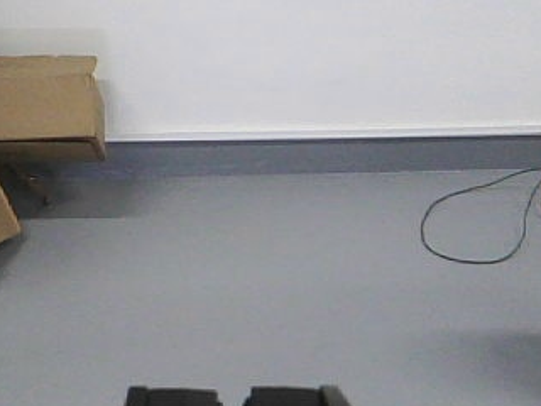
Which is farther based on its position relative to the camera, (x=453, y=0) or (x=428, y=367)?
(x=453, y=0)

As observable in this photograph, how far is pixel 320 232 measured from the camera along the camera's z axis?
203.3 cm

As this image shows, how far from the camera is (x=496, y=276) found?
6.129ft

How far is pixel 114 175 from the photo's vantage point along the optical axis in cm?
228.6

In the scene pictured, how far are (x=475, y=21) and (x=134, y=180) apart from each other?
97.6 centimetres

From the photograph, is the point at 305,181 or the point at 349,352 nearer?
the point at 349,352

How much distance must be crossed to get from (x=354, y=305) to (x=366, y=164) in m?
0.660

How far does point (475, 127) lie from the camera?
228.8 centimetres

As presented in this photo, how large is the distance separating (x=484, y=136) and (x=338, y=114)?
40.2cm

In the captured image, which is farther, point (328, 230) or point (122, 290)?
point (328, 230)

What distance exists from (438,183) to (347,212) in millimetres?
312

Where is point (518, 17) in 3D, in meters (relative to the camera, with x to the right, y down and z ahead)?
(0.613, -0.460, 2.133)

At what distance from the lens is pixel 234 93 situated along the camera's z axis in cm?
219.9

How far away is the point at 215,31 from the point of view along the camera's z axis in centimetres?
210.4

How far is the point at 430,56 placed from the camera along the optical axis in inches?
85.63

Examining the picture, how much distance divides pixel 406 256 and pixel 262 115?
57.3 centimetres

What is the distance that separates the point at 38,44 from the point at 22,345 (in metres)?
0.836

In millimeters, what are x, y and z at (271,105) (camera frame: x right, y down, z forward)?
(1, -258, 2224)

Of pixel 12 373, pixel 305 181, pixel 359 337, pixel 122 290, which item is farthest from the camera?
pixel 305 181

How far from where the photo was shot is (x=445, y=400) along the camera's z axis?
149.9 cm

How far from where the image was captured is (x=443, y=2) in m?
2.101

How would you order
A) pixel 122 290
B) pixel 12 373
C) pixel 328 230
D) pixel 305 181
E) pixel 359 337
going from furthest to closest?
pixel 305 181 > pixel 328 230 > pixel 122 290 > pixel 359 337 > pixel 12 373

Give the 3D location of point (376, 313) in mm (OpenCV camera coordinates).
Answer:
(217, 229, 1729)
